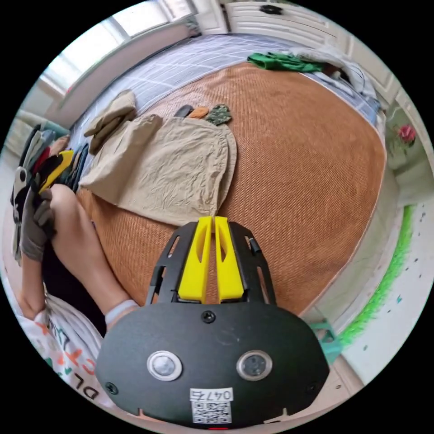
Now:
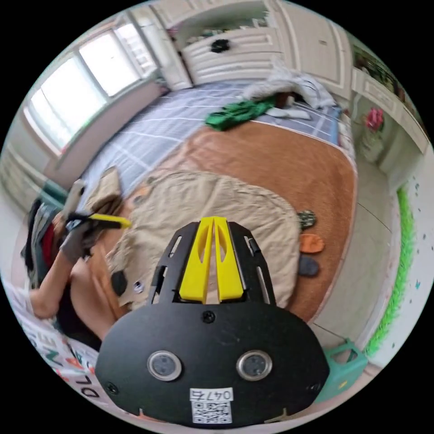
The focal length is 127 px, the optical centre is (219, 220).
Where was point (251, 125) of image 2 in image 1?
[298, 75]
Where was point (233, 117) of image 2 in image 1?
[280, 63]
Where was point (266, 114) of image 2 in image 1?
[313, 73]
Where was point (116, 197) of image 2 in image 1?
[131, 111]
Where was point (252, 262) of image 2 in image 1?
on the gripper
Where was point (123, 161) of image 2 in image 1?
[140, 86]
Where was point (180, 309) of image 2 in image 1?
on the gripper
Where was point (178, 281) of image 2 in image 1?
on the gripper
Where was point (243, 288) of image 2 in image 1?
on the gripper
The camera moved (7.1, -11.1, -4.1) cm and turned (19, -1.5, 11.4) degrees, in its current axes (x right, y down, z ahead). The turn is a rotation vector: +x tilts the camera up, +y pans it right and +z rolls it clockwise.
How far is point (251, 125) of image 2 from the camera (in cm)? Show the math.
Same point in image 1: (298, 75)
Lens distortion: too large to triangulate
Depth by eye ≈ 43.9 cm
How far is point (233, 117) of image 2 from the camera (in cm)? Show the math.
Same point in image 1: (280, 63)
Lens distortion: too large to triangulate
Depth by eye ≈ 44.8 cm
